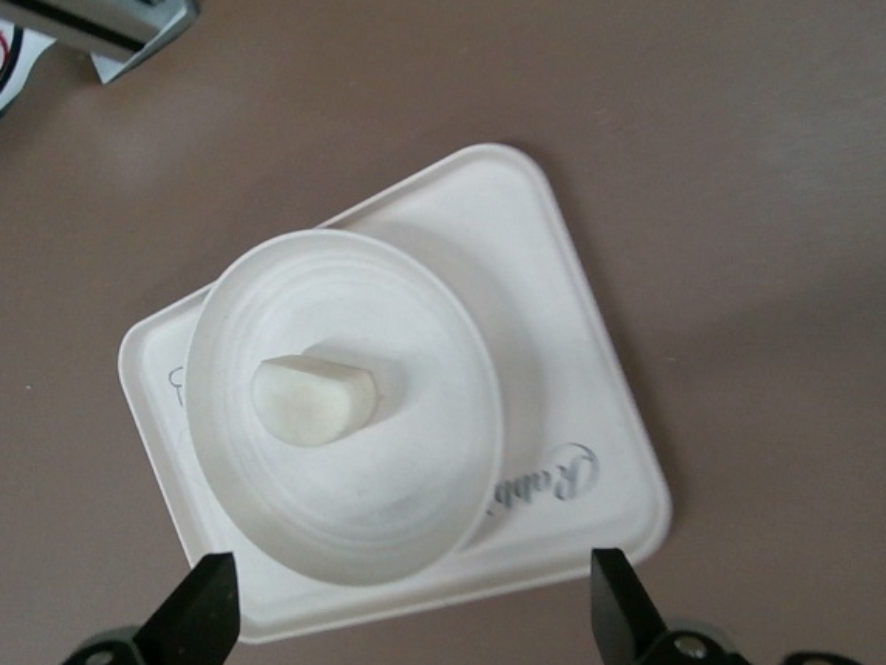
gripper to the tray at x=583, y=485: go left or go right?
Easy: right.
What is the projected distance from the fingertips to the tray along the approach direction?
Something like 5.2 in.
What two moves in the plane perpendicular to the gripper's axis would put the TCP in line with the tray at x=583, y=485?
It's 3.0 in right and 1.1 in down.
